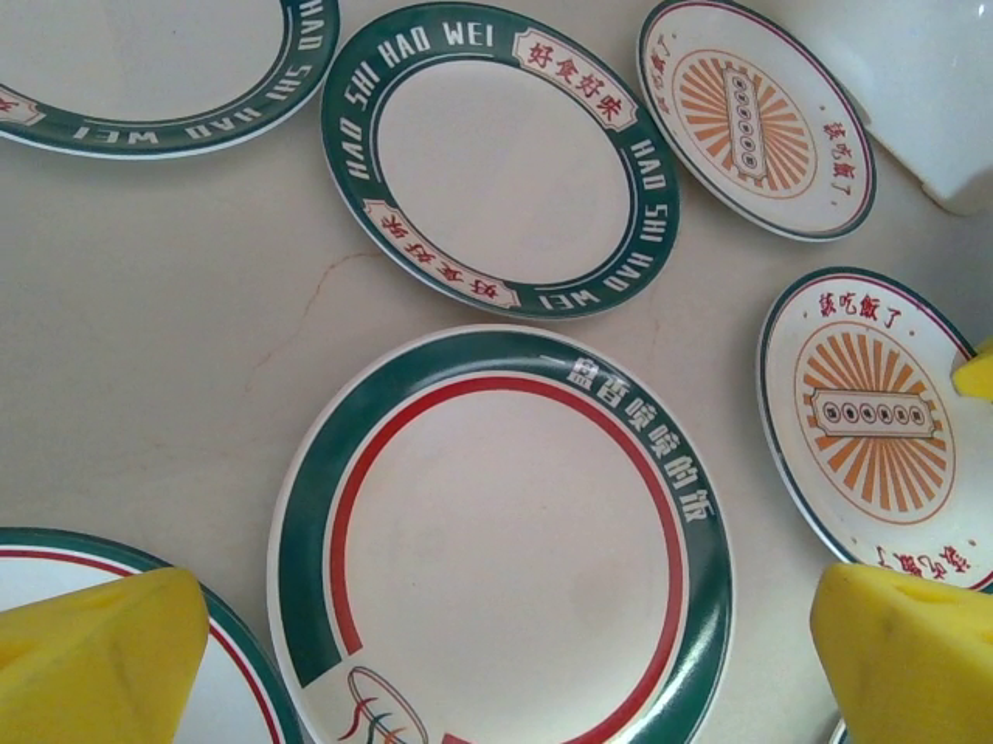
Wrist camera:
In the frame, the white plastic bin at (916, 79) relative to the green-and-red-rimmed plate at (505, 543) is on the right.
Along the image's vertical axis, the white plastic bin at (916, 79) is displaced from the green-and-red-rimmed plate at (505, 543) in this direction: up.
Pushing the white plastic bin at (916, 79) to the green-and-red-rimmed plate at (505, 543) moves it, in depth from the camera, closer
